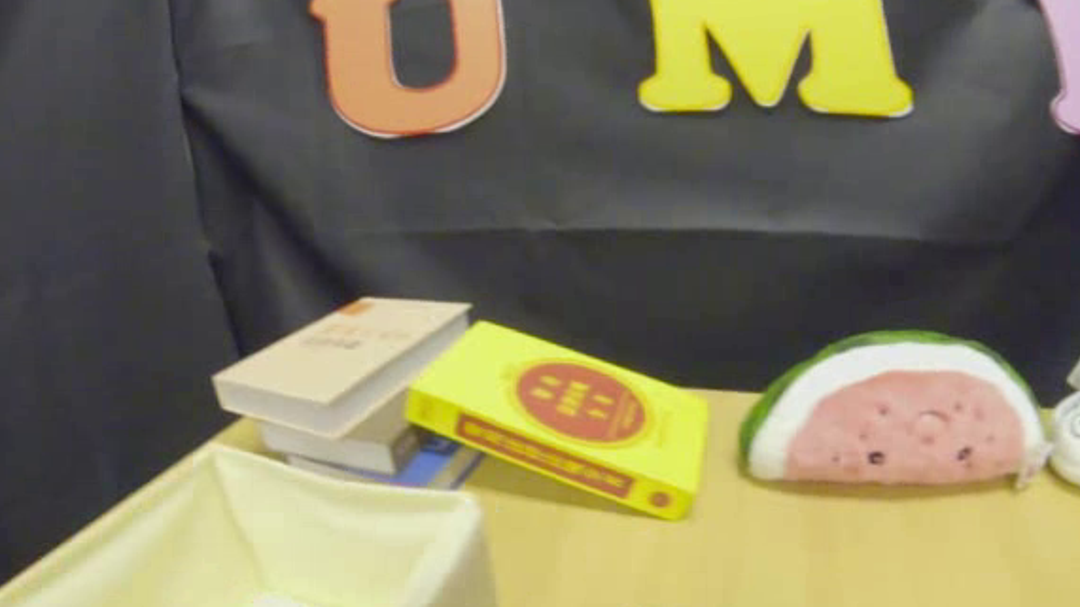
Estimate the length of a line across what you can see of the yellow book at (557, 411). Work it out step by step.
Physical size ≈ 26.1 cm
Endpoints: (431, 365), (701, 465)
Size in pixels = √((701 - 431)² + (465 - 365)²) = 288 px
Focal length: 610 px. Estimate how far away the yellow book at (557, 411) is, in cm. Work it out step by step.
Depth = focal length · physical size / size in pixels = 610 · 26.1 / 288 = 55.3 cm
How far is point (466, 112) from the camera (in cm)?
78.1
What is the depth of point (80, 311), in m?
0.82
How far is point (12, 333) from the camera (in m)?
0.72
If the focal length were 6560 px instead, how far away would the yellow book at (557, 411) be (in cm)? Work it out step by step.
Depth = focal length · physical size / size in pixels = 6560 · 26.1 / 288 = 594.5 cm
